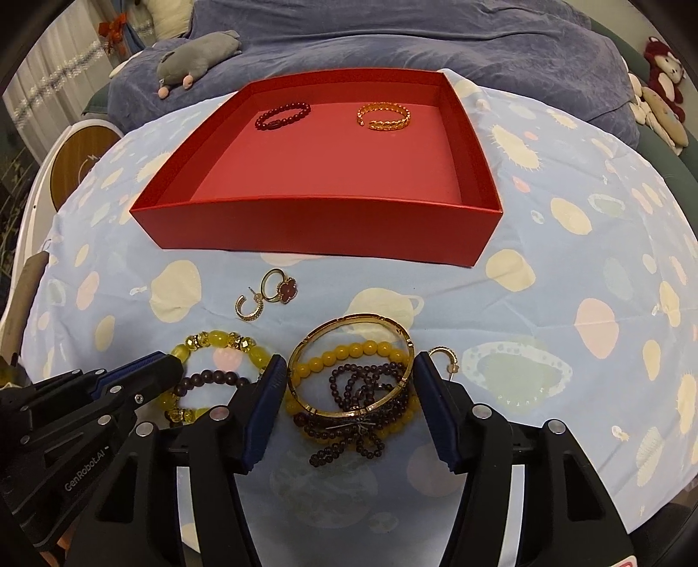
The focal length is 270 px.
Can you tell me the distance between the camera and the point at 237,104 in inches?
9.48

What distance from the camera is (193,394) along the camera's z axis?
13.2 cm

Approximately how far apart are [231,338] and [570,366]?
0.670ft

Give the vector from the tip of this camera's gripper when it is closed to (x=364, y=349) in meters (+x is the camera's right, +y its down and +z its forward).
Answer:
(0.006, -0.008, 0.007)

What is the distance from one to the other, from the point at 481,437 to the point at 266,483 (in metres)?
0.106

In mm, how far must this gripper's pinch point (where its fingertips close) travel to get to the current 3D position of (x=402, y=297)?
48

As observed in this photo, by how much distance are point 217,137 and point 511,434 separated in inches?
12.75

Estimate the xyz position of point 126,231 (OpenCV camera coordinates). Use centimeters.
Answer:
(-23.6, -6.5, 20.7)

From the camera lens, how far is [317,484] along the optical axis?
0.107 meters

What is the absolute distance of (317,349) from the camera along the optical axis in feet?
0.460

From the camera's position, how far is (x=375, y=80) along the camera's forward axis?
0.791 feet

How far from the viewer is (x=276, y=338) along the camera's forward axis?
0.476 ft

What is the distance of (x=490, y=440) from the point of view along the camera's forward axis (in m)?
0.061

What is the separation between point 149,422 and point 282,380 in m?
0.059

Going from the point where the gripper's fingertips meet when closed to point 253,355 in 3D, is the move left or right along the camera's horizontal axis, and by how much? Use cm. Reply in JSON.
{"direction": "left", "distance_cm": 5.4}

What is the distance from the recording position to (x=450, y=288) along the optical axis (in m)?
0.149

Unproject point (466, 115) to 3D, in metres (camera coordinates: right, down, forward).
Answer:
(0.088, -0.135, 0.159)

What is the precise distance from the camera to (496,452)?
0.185ft

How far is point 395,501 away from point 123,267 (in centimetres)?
27.6

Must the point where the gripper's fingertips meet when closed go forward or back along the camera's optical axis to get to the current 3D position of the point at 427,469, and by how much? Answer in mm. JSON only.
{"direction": "back", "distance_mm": 23}

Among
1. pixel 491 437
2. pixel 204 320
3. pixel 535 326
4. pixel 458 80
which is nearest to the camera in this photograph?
pixel 491 437

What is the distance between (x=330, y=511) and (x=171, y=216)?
197 mm

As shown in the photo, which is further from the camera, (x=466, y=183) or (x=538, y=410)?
(x=466, y=183)

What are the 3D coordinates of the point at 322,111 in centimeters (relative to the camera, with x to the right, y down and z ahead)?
(-3.4, -21.6, 26.6)

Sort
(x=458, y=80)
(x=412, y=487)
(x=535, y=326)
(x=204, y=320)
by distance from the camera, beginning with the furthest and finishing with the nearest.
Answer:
1. (x=458, y=80)
2. (x=204, y=320)
3. (x=535, y=326)
4. (x=412, y=487)

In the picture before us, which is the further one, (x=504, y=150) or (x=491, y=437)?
(x=504, y=150)

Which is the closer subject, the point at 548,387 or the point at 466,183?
the point at 548,387
